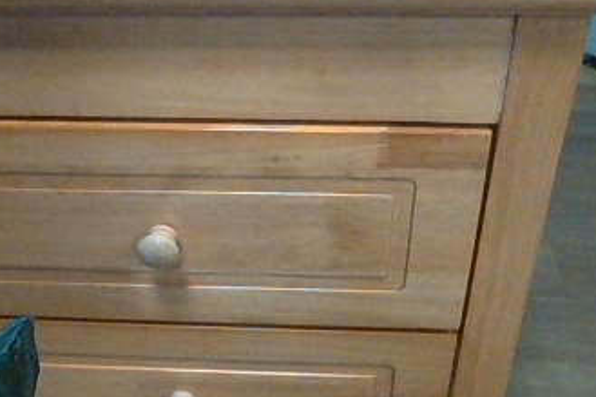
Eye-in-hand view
If the gripper were to line up with the wooden nightstand at (218,122), would it shift left or right?
left
how far the drawer at (319,225) from gripper fingers
Measure in centimetres. Round it.
32
lateral offset of the round knob at (158,249) from the gripper fingers? Measure in centimetres. Round it.
7 left
What is the forward (approach-axis) distance from the jaw tips to the round knob at (158,249)? Measure in centimetres. Round it.
26
how far ahead of the gripper tips is the wooden nightstand at (218,122) along its axis
Measure in centimetres. Round it.
28
